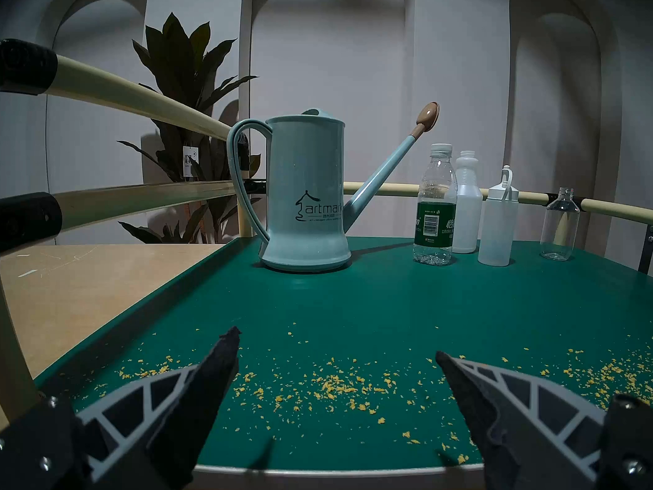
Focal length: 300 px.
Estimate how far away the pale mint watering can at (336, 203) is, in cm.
40.0
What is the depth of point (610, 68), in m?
1.39
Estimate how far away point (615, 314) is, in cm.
30.1
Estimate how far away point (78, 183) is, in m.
1.50
